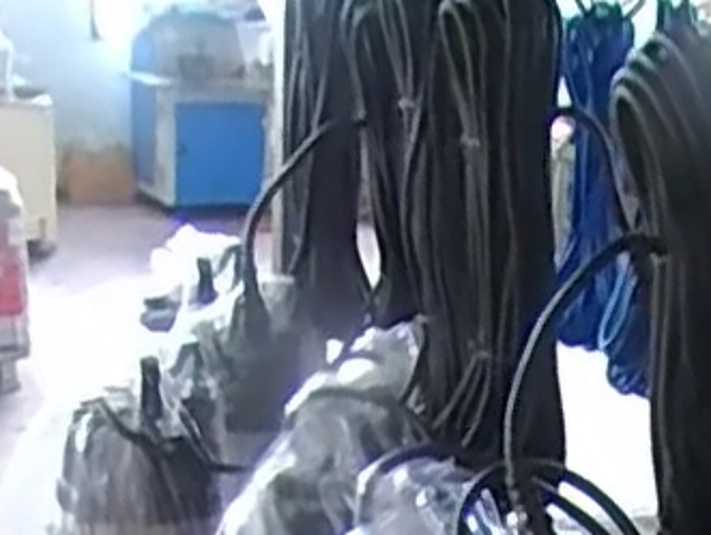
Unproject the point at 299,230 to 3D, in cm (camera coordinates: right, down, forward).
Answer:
(-4.9, -3.2, 120.9)

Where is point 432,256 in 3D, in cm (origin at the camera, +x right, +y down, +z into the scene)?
(5.8, -0.8, 101.5)

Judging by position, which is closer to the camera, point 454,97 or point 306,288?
point 454,97

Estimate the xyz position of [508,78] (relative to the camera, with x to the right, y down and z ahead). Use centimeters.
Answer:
(10.1, -12.5, 89.7)

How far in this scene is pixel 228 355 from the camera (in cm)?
123.2

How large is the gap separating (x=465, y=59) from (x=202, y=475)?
398mm

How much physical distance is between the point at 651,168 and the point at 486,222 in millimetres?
251

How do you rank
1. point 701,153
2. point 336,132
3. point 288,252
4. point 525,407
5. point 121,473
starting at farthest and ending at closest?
point 288,252
point 336,132
point 121,473
point 525,407
point 701,153

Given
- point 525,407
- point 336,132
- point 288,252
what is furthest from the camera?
point 288,252

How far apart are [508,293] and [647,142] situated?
280 millimetres

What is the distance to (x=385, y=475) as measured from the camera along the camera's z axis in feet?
2.525

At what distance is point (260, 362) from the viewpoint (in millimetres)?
1266

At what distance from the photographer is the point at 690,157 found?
2.099ft

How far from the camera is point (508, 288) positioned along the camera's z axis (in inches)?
35.75

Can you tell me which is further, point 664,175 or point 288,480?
point 288,480

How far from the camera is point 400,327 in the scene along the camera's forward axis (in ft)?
3.646

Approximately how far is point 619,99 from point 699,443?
182mm

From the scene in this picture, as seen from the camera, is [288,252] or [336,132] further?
[288,252]

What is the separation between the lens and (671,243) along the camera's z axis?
64.3 centimetres

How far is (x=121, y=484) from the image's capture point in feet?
3.303

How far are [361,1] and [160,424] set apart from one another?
1.146ft

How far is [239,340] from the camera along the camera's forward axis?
1227mm

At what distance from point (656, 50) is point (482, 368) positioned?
34.0 centimetres
